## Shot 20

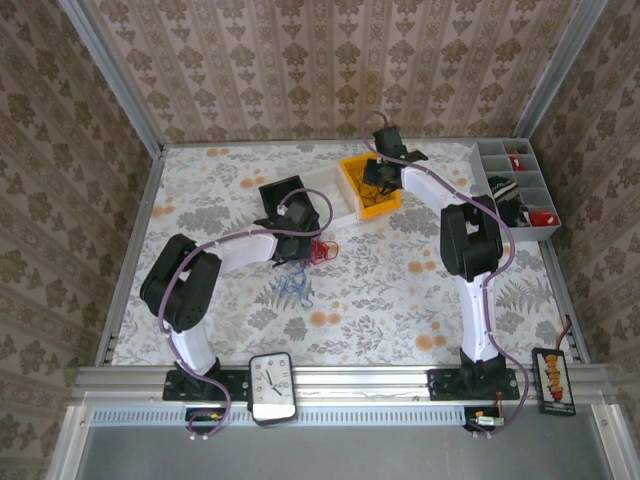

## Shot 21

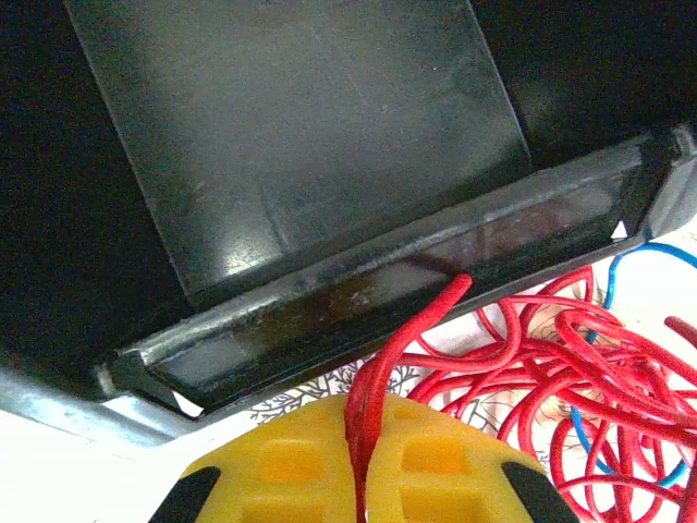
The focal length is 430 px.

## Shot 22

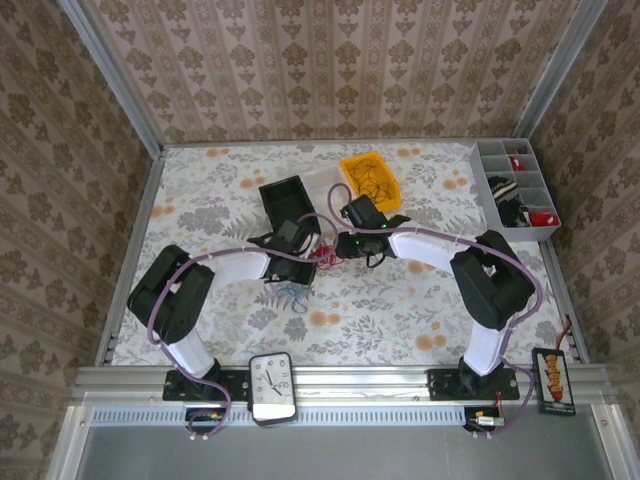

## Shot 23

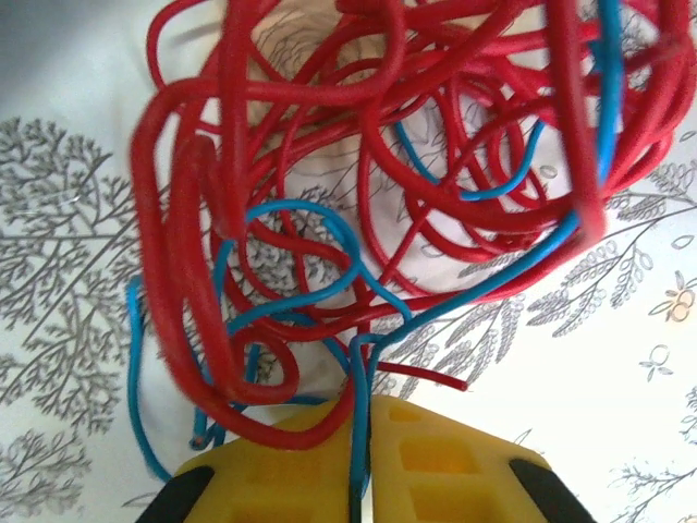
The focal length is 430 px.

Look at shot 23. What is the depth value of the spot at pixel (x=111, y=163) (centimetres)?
8.1
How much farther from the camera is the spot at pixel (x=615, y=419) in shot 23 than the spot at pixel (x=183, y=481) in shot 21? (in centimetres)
4.9
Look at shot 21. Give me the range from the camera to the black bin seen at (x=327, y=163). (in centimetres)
11.0
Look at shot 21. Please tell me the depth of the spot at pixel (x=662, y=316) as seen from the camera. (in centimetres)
11.6
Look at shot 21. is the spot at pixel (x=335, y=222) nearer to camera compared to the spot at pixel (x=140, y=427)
No.
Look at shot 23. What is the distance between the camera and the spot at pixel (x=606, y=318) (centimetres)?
10.8
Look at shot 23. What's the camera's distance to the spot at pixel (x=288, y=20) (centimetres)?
8.6
